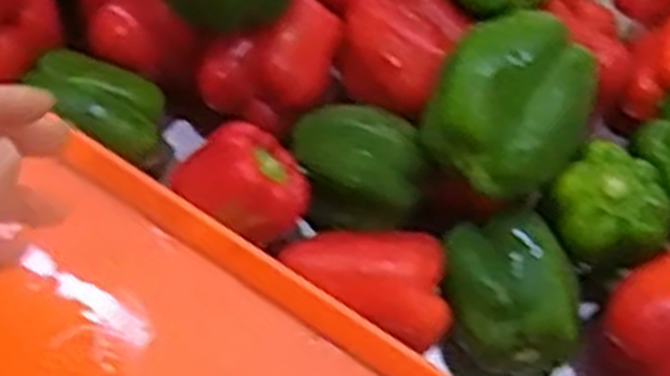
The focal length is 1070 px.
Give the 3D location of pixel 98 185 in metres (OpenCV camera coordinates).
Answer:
(-0.120, -0.001, 0.539)

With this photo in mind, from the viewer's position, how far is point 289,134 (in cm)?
67.6

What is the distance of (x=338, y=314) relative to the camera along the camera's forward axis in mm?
544

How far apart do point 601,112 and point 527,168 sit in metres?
0.19

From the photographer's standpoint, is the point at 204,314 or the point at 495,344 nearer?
the point at 204,314

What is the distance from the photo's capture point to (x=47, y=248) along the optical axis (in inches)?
20.64

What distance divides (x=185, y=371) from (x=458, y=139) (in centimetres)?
21.5

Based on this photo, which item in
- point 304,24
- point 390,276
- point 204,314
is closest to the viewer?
point 204,314

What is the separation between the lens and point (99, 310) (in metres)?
0.53

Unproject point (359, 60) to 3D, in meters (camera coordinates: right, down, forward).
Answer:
(0.016, -0.084, 0.707)

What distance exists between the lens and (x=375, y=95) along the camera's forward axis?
0.71m

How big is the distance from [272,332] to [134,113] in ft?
0.62

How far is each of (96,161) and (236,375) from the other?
0.13 metres

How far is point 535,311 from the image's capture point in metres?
0.63

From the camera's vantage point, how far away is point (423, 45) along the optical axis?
700 millimetres

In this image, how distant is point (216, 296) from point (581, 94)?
0.822 feet

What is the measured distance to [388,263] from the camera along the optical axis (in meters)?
0.61

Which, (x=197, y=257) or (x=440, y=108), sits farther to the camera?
(x=440, y=108)

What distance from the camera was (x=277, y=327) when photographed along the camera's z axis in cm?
54.6

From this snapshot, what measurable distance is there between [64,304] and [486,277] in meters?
0.25

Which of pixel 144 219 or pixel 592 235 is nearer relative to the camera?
pixel 144 219

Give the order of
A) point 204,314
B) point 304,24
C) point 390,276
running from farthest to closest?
point 304,24 > point 390,276 > point 204,314

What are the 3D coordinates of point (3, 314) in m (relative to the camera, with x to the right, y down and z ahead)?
(-0.158, 0.061, 0.507)
